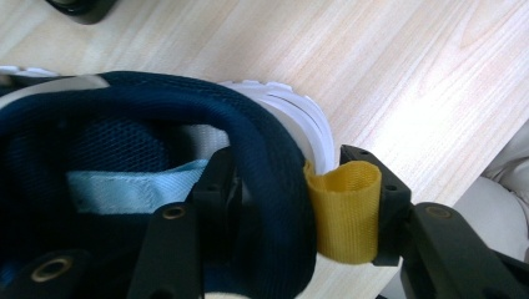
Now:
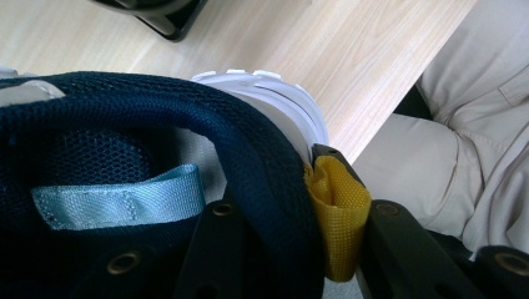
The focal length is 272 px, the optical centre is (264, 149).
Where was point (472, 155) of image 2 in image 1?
out of view
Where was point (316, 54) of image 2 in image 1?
[358, 68]
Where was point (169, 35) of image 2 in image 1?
[65, 2]
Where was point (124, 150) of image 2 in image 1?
moved
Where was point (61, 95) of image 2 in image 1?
moved
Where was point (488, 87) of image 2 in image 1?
out of view
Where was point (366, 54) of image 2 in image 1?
[443, 76]
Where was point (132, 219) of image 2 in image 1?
moved
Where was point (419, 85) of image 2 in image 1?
hidden
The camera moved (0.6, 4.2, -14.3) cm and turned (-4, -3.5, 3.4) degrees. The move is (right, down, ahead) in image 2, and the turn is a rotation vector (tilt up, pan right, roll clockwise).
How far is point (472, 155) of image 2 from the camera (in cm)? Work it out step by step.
Match in image 1: out of view, so can't triangulate
Depth ≈ 42.0 cm
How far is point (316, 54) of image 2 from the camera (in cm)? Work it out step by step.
Match in image 1: (358, 68)
Lens distortion: small
With the camera's turn undone = (358, 68) rotated by (4, 3.5, -3.4) degrees = (374, 38)
Shift in x = 374 - 316 = 58 px
Pixels from centre = 374 - 264 = 110 px
Depth = (focal length * move right - pixels from centre * move ahead) / shift = (272 * 0.6 - 110 * (-14.3)) / 58 = (163.2 - (-1573)) / 58 = 1736.2 / 58 = 29.9 cm
